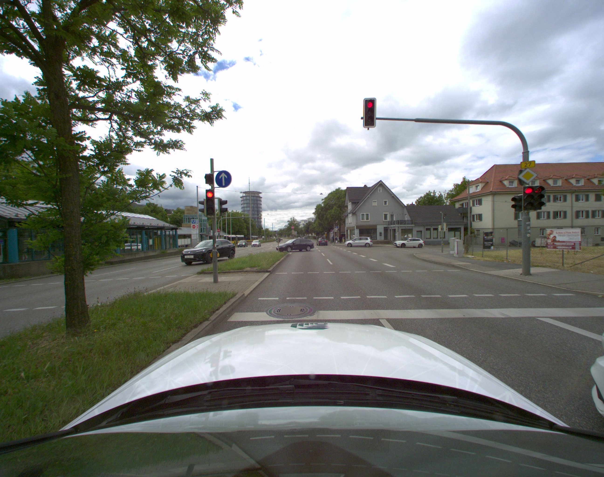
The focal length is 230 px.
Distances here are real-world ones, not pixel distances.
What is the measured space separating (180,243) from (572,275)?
113 feet

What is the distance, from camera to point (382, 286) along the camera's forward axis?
23.2 ft

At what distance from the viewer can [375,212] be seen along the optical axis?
1717 inches

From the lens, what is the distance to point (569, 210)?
39496 mm

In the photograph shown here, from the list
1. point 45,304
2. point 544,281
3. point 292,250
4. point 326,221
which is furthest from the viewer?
point 326,221

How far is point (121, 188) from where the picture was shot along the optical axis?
3835 millimetres

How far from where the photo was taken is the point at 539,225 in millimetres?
39513

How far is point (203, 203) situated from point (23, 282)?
1075 centimetres

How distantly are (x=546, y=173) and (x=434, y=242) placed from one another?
25776mm

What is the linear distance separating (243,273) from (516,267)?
11.8 meters

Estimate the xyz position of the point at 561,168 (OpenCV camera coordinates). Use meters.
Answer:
(48.26, -12.78, 42.77)

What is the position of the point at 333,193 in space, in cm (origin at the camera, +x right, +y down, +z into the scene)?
(749, -1183, 6230)

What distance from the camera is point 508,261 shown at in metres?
11.3

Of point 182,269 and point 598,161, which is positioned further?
point 598,161

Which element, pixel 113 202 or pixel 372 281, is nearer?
pixel 113 202

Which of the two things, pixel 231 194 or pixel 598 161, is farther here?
pixel 598 161

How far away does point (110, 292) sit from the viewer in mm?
7005

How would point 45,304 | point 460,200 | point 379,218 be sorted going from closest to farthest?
point 45,304, point 379,218, point 460,200

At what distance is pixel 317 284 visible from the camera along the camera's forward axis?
7.42m

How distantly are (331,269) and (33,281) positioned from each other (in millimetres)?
14225

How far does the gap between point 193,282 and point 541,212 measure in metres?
57.9

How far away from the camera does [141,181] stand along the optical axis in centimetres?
338

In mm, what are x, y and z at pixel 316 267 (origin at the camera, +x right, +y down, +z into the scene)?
(546, 1537, 11666)
